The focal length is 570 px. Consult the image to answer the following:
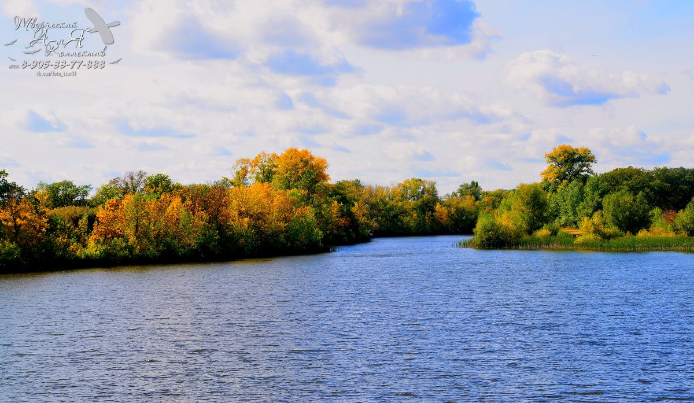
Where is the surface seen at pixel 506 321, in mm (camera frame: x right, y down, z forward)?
(8332, 6268, 29500)

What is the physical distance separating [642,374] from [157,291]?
32.7 m

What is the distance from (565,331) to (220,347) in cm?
1619

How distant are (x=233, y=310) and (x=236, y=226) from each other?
4277cm

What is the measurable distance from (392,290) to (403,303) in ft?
21.2

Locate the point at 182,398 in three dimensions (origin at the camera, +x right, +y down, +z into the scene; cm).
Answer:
(-521, 623, 1794)

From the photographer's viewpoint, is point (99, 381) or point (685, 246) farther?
point (685, 246)

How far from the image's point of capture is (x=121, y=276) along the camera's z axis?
52.4 m

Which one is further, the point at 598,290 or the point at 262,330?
the point at 598,290

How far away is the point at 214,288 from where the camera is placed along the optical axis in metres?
43.0

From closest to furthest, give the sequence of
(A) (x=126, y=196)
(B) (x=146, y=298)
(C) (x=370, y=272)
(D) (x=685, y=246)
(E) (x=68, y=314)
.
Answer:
(E) (x=68, y=314) < (B) (x=146, y=298) < (C) (x=370, y=272) < (A) (x=126, y=196) < (D) (x=685, y=246)

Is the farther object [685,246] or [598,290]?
[685,246]

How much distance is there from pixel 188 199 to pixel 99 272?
18263 mm

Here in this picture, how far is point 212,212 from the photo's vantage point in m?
75.1

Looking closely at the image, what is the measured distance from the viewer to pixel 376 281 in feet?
157

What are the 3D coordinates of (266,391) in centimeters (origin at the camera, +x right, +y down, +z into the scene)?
(-265, 622, 1858)

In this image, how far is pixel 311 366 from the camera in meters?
21.5

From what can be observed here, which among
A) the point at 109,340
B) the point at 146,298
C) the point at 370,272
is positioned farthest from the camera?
the point at 370,272

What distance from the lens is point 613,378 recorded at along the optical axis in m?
19.5

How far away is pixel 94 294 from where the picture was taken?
3991 centimetres

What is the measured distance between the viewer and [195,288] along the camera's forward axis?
43.0 metres

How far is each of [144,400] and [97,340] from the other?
9.40 meters

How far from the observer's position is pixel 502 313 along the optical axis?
32.0 metres
